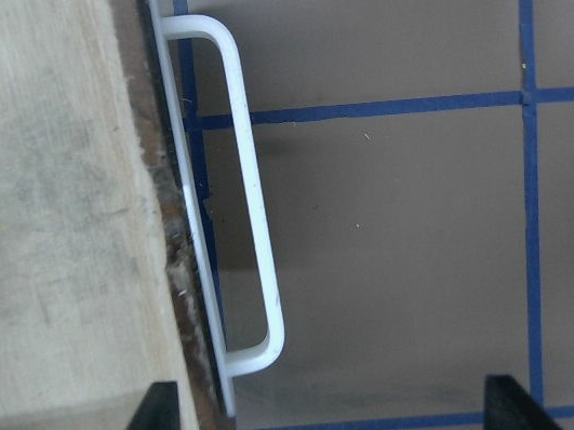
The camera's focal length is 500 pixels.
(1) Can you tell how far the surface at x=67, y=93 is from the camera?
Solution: about 25.0 centimetres
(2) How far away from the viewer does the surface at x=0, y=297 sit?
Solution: about 26.2 centimetres
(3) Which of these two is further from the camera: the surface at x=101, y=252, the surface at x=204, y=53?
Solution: the surface at x=204, y=53
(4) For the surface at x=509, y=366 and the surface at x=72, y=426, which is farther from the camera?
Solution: the surface at x=509, y=366
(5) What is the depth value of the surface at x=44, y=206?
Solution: about 25.8 centimetres
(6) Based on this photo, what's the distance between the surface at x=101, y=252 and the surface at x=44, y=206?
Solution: about 3.6 centimetres
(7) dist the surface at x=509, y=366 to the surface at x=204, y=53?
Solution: about 32.6 centimetres
